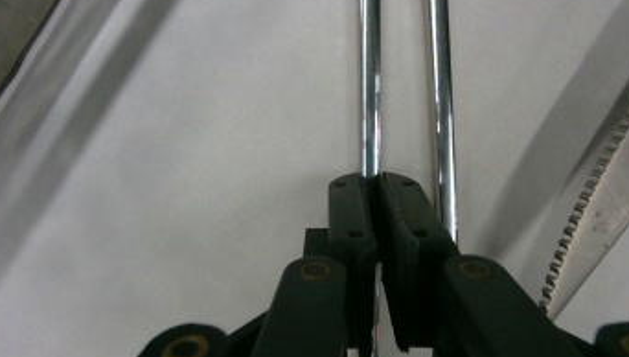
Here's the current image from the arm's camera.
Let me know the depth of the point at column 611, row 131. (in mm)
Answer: Its depth is about 104 mm.
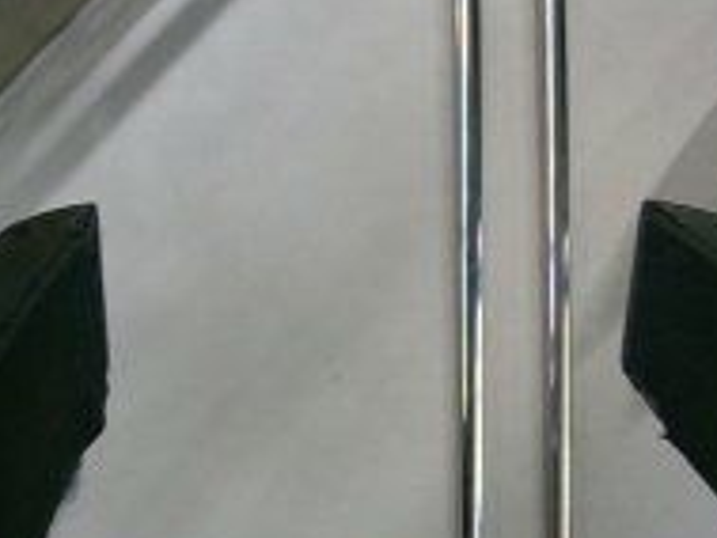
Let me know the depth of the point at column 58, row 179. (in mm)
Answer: Its depth is about 177 mm.
